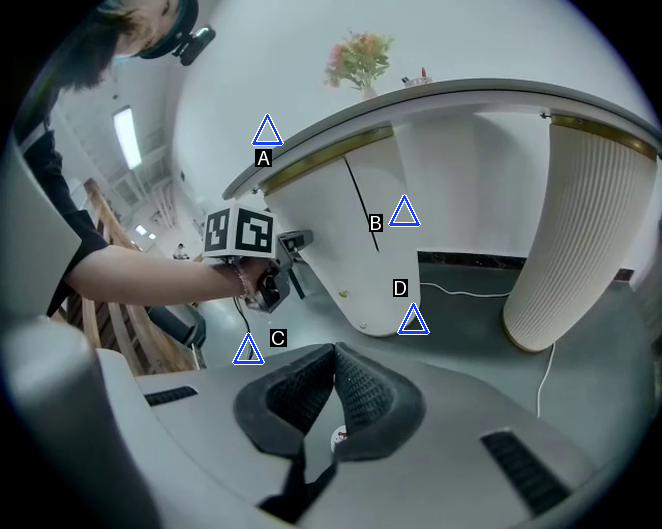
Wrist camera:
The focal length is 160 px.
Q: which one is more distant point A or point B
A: point A
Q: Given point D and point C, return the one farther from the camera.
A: point C
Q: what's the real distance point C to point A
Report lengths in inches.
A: 59.3
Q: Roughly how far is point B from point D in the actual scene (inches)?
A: 20.9
